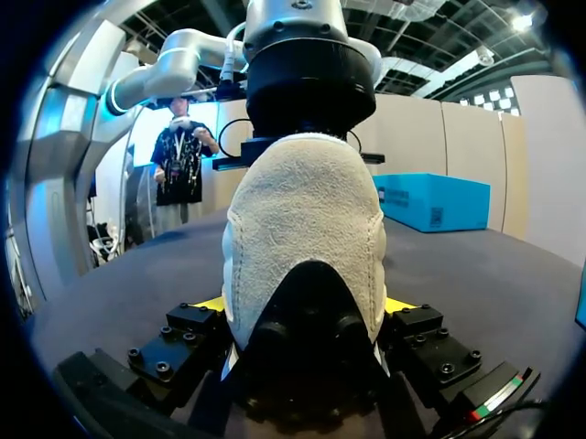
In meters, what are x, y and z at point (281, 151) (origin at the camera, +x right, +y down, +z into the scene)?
(-0.009, -0.029, 0.071)

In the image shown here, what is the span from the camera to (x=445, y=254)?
0.868 feet

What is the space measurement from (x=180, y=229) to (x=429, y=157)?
82.76 inches

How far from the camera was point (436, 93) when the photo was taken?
11.033ft

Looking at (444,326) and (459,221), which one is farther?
(459,221)

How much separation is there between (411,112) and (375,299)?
85.39 inches

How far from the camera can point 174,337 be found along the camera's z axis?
5.4cm

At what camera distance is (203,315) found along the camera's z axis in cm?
7.0

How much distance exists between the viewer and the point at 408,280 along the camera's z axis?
0.661ft

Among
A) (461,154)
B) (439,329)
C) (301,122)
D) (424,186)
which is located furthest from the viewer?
(461,154)

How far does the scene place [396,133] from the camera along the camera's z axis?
1637 millimetres

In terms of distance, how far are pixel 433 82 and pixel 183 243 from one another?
5.987 m

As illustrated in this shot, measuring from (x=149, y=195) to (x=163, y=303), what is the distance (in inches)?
92.04

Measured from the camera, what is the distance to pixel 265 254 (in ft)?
0.222

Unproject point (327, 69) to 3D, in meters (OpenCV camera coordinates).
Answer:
(0.011, -0.076, 0.072)

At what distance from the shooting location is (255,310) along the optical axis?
6.6cm

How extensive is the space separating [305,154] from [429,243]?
0.359 m

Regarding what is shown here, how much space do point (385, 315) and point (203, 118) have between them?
2267mm

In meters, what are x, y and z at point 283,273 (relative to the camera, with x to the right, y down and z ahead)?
(-0.008, 0.017, 0.065)

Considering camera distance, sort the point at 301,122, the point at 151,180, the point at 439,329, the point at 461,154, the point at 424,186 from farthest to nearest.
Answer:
the point at 151,180, the point at 461,154, the point at 424,186, the point at 301,122, the point at 439,329

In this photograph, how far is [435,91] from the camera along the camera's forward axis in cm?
335.3

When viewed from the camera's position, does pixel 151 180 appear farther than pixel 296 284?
Yes

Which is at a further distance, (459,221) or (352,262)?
(459,221)
